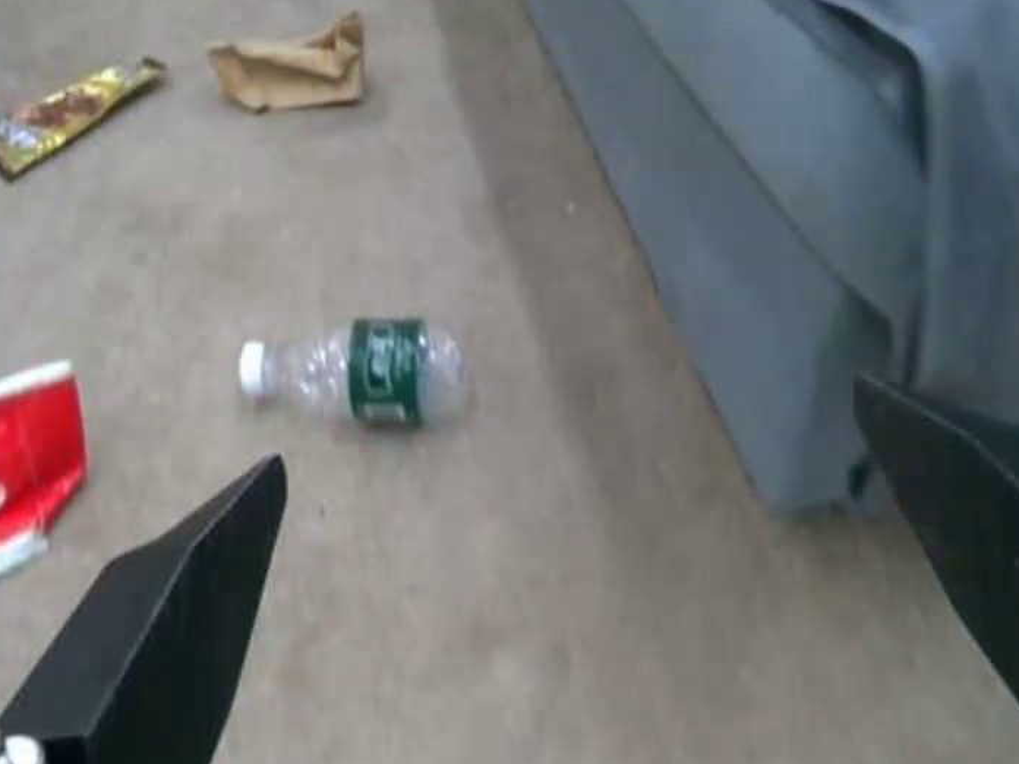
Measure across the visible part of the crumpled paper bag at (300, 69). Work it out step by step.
Physical span ~ 16.7 cm
Edge pixels: (222, 89), (363, 55)
Span in the image = sqrt((363 - 222)**2 + (89 - 55)**2) = 145 px
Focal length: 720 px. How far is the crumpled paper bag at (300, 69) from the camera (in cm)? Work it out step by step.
Distance from the camera = focal length * physical span / span in the image = 720 * 16.7 / 145 = 82.9 cm
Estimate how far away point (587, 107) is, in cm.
78.5
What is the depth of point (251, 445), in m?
0.555
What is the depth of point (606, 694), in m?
0.449
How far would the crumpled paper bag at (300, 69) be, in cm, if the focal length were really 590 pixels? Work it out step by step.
Distance from the camera = focal length * physical span / span in the image = 590 * 16.7 / 145 = 68.0 cm
